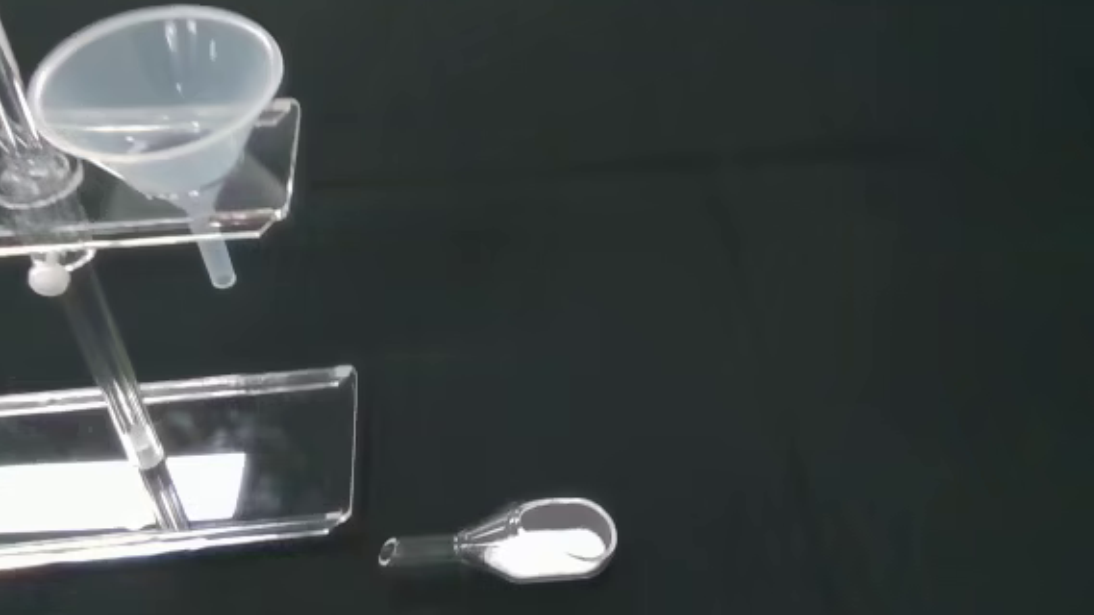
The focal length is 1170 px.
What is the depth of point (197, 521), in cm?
55.5
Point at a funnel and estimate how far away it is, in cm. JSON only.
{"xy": [152, 95], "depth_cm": 47.4}
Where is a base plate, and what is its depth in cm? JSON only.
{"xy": [258, 446], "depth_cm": 58.8}
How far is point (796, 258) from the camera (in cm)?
69.4
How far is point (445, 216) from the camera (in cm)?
72.4
